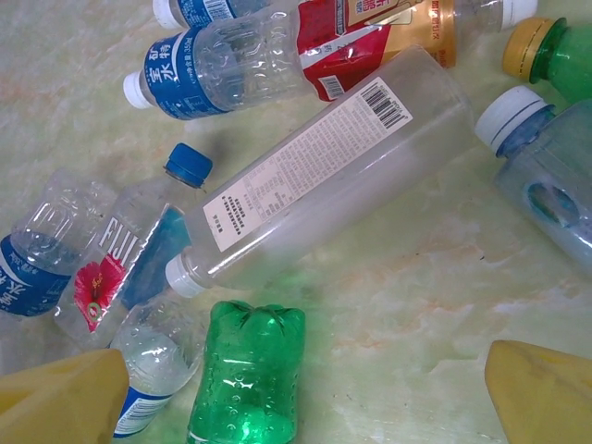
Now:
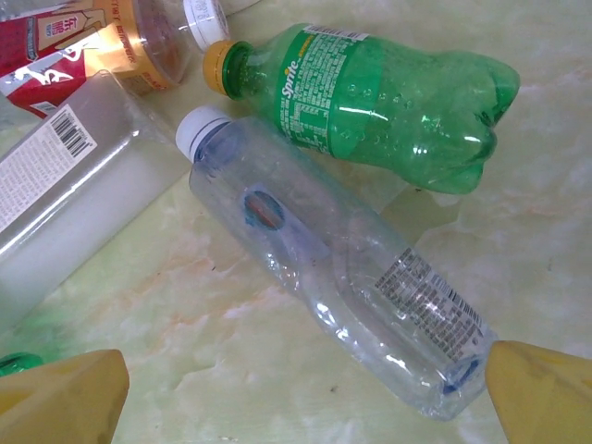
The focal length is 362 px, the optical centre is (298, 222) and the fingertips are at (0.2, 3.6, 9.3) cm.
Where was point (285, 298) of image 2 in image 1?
[572, 304]
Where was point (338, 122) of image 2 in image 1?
out of view
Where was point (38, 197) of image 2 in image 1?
[346, 163]
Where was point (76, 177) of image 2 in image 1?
[386, 147]
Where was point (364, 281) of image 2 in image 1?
out of view
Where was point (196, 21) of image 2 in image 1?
out of view
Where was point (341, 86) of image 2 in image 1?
out of view
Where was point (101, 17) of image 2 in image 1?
out of view
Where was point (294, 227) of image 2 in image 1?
out of view
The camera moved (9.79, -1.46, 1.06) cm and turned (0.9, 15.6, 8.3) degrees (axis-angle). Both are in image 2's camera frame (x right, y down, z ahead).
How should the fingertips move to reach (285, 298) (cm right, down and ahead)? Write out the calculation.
Same point in image 1: (572, 304)
Lens distortion: small
Corrected for the turn = (572, 304) rotated by (-0.9, -15.6, -8.3) degrees = (449, 269)
Parallax in x = 449 − 285 = 164 px
Pixels from centre = 449 − 298 = 151 px
Depth = (focal length × move right − pixels from centre × move ahead) / parallax = (362 × 9.79 − 151 × 1.06) / 164 = (3543.98 − 160.06) / 164 = 3383.92 / 164 = 20.6 cm
Right of the camera = (x − centre x) × depth / focal length = (285 − 298) × 20.6 / 362 = -0.7 cm
Down from the camera = (y − centre y) × depth / focal length = (298 − 222) × 20.6 / 362 = 4.3 cm
From the fingertips = (right, down, depth) − fingertips = (-0.7, 4.3, 20.6) − (0.2, 3.6, 9.3) = (-0.9, 0.7, 11.3) cm
Between the fingers? no
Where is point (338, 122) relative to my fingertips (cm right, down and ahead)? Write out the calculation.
Same point in image 1: out of view, so can't triangulate
Depth ≈ 16.3 cm
Right of the camera = (x − centre x) × depth / focal length = (338 − 298) × 16.3 / 362 = 1.8 cm
Down from the camera = (y − centre y) × depth / focal length = (122 − 222) × 16.3 / 362 = -4.5 cm
From the fingertips = (right, down, depth) − fingertips = (1.8, -4.5, 16.3) − (0.2, 3.6, 9.3) = (1.6, -8.1, 7.0) cm
Between the fingers? no
